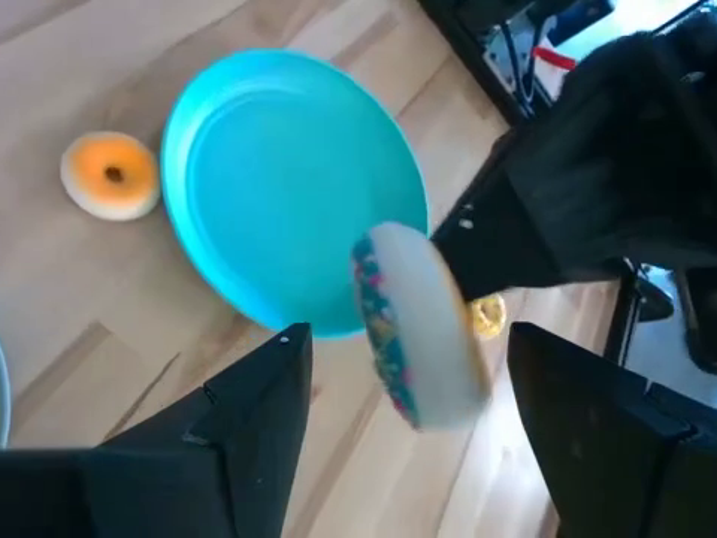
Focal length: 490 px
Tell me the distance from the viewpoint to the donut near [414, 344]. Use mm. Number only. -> 93
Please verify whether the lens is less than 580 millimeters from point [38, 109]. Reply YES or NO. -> YES.
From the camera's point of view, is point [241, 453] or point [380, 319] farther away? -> point [380, 319]
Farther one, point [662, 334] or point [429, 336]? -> point [662, 334]
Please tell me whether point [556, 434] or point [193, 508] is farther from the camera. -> point [556, 434]
